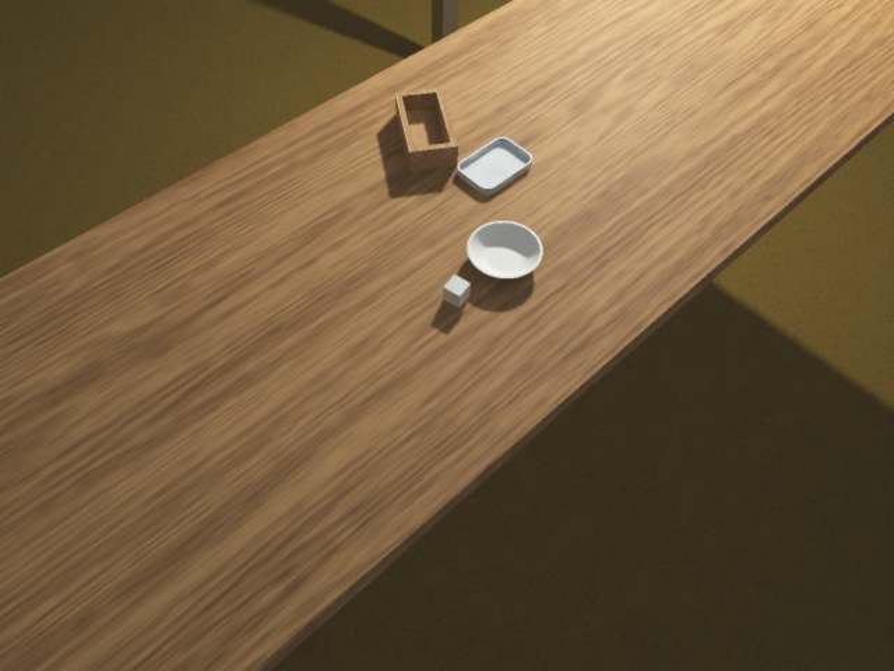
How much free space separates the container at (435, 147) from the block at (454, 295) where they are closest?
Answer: 208 mm.
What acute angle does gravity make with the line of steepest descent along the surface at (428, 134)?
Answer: 90 deg.
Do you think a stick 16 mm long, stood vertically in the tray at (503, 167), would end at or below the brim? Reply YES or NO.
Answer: NO.
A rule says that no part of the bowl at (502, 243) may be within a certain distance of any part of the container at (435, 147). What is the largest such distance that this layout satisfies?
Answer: 132 mm.
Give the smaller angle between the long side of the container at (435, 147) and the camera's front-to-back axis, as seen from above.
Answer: 12 deg.
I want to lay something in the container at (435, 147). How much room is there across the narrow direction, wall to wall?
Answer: 50 mm.
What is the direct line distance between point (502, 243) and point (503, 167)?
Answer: 143 mm.
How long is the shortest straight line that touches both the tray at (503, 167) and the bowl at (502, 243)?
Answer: 70 mm.
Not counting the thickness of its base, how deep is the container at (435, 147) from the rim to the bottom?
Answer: 28 mm.
